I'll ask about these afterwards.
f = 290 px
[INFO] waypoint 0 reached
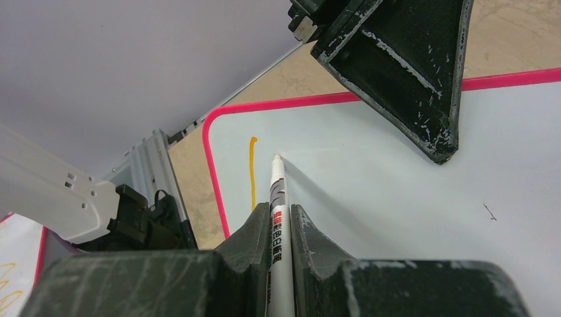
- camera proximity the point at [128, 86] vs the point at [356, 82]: the point at [356, 82]
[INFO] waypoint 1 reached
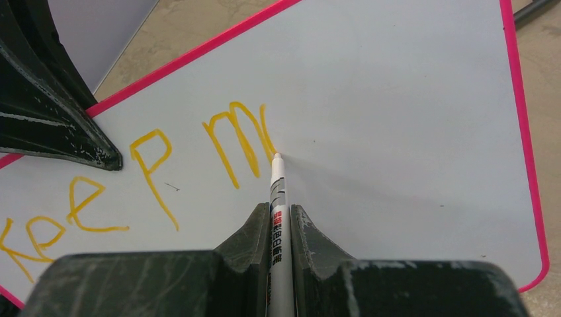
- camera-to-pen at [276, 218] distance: 11.8 cm
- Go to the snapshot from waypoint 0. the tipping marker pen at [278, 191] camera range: 14.3 cm
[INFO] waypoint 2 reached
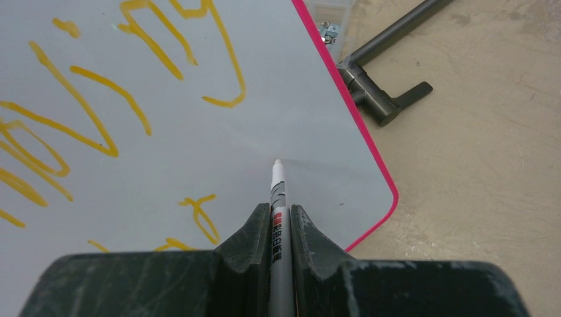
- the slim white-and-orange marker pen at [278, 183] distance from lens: 16.2 cm
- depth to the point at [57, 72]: 12.9 cm
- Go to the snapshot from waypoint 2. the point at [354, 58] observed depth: 32.9 cm
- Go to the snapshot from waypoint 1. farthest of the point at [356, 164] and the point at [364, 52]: the point at [356, 164]
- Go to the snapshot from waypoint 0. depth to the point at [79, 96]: 52.4 cm
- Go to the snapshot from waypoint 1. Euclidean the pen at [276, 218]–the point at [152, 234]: 13.8 cm
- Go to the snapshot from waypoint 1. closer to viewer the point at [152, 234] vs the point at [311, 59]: the point at [311, 59]
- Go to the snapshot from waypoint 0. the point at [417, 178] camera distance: 15.3 cm
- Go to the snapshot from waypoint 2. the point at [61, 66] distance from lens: 12.8 cm
